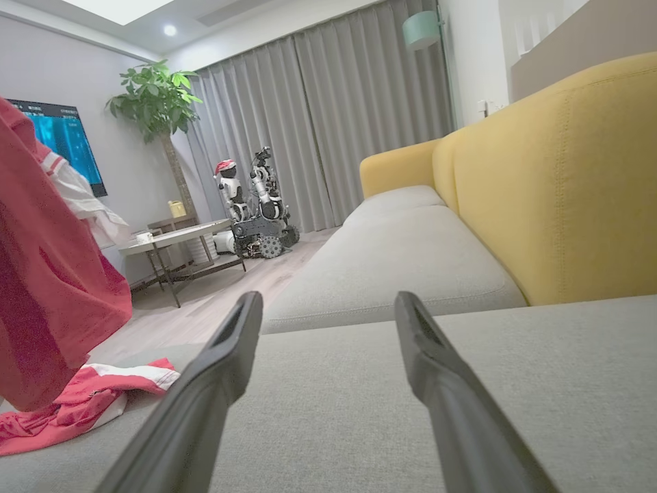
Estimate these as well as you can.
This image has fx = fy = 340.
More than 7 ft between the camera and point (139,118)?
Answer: yes
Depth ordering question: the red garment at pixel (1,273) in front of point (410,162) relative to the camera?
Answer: yes
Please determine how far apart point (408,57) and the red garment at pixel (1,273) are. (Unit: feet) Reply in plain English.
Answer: The segment joining point (408,57) and the red garment at pixel (1,273) has a length of 12.4 ft.
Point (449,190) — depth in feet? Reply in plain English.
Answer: Point (449,190) appears at a camera distance of 5.6 ft.
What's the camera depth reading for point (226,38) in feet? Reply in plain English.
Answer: The camera is separated from point (226,38) by 12.2 ft.
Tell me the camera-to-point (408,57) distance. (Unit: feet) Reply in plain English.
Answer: The depth of point (408,57) is 11.2 ft.
